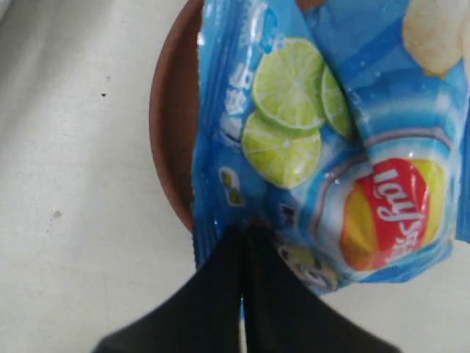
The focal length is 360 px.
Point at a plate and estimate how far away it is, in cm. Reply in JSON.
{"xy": [172, 132], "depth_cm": 14.6}
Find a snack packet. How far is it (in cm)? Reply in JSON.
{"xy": [294, 110], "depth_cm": 9.9}
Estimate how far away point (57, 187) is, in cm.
15.5
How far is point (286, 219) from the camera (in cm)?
10.4
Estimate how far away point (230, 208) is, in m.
0.112
